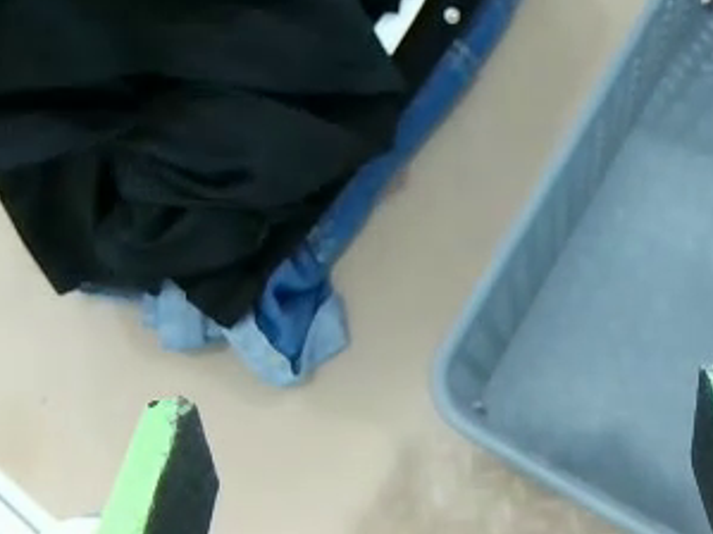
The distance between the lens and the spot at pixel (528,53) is 48 cm.
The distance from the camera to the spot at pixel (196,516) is 13 cm.
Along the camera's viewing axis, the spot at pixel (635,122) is 45 cm out.
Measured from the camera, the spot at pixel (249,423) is 46 cm away.
